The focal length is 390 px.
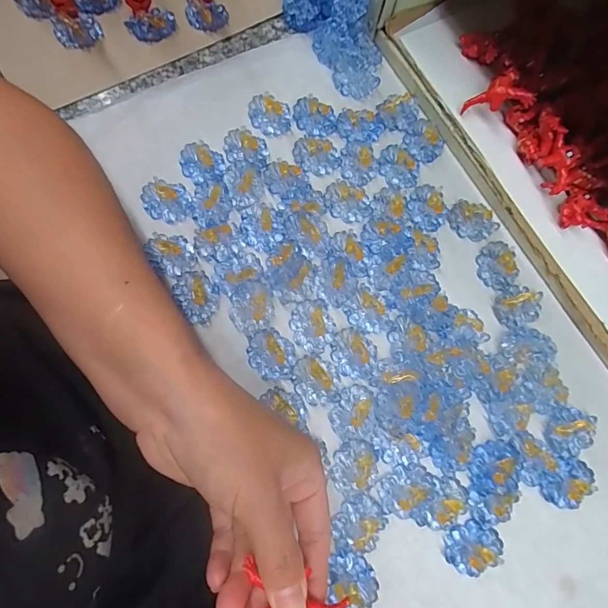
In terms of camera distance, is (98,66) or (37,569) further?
(98,66)

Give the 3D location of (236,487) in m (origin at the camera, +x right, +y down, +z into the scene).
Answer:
(-0.028, 0.075, 0.160)

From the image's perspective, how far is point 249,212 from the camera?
29.4cm

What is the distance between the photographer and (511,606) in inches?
9.82

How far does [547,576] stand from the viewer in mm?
254

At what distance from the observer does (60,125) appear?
0.22 m

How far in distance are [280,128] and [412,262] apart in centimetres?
14.9

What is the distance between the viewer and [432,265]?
29.5 cm

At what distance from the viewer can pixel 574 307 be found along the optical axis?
0.931 ft

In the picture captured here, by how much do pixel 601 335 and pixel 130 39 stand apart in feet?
1.39

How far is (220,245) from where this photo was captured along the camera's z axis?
28.7cm

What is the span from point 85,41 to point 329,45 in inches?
7.58

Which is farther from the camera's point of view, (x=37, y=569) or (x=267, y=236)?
(x=267, y=236)

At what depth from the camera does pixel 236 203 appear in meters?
0.29

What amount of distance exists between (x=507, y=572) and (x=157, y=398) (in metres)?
0.25

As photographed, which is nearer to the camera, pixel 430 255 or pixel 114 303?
pixel 114 303

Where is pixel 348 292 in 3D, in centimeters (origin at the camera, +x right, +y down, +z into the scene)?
(3.2, -0.8, 27.9)

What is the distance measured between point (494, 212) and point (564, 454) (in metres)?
0.18

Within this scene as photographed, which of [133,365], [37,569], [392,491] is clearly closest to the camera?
[133,365]

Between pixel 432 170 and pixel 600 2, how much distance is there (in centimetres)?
20.3

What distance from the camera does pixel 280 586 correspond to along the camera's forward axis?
0.16 metres

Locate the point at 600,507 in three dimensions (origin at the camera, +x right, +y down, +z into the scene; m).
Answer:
(0.202, 0.139, 0.267)

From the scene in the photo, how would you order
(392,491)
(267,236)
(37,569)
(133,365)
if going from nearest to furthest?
(133,365) < (37,569) < (392,491) < (267,236)
